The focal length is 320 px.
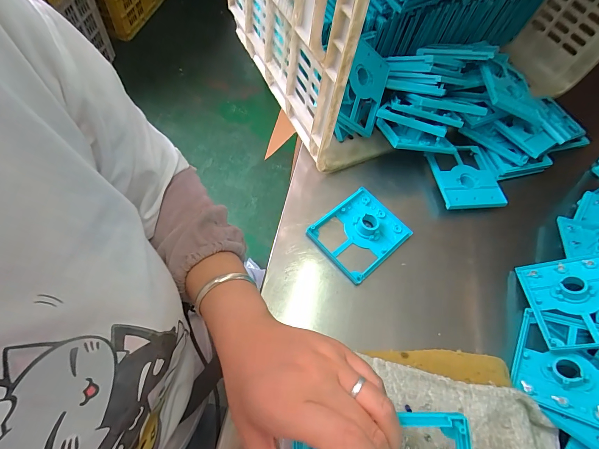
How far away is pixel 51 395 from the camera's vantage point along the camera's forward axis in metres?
0.181

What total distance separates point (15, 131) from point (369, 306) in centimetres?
35.8

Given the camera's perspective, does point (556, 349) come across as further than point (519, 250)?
No

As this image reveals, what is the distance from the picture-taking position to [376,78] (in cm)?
45.9

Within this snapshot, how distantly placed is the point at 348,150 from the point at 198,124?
121.3 cm

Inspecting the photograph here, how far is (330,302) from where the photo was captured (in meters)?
0.390

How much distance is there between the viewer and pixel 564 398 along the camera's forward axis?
336 mm

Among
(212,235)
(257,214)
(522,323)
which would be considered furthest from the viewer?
(257,214)

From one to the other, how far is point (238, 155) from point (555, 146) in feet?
3.774

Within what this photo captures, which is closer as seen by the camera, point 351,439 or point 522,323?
point 351,439

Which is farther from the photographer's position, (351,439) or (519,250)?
(519,250)

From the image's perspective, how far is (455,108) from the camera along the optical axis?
0.435 meters

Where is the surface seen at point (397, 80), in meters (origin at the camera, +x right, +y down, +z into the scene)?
(0.147, -0.216, 0.478)

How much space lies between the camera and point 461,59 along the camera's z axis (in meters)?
0.493

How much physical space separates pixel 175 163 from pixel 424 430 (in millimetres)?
364

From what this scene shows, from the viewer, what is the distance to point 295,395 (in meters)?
0.189

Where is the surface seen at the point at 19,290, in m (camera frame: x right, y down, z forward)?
(-0.147, 0.035, 0.167)

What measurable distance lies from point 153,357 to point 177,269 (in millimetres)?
83

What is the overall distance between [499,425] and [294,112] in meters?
0.452

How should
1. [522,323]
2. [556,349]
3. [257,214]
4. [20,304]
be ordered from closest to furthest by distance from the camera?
[20,304], [556,349], [522,323], [257,214]

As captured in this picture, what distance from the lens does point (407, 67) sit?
1.580 feet

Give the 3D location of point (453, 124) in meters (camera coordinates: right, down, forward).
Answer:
(0.210, -0.137, 0.435)

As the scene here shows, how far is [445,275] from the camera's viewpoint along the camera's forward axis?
42.7 cm
